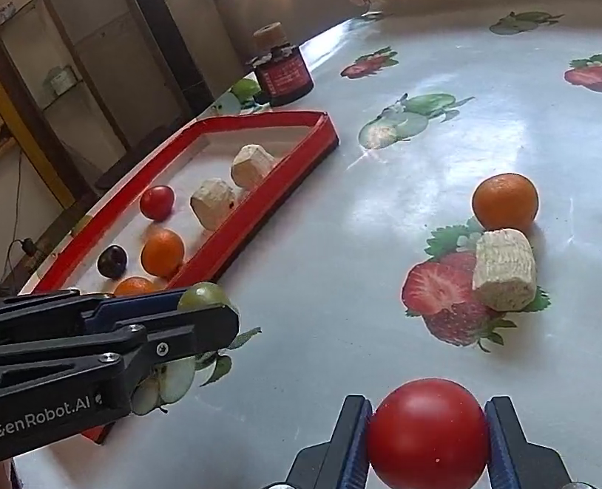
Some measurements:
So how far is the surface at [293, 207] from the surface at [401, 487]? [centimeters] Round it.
25
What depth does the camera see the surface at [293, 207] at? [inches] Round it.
13
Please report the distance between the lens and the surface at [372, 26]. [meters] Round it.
0.64
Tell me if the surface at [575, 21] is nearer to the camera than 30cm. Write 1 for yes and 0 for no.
0
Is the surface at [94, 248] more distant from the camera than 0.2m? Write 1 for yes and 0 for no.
1
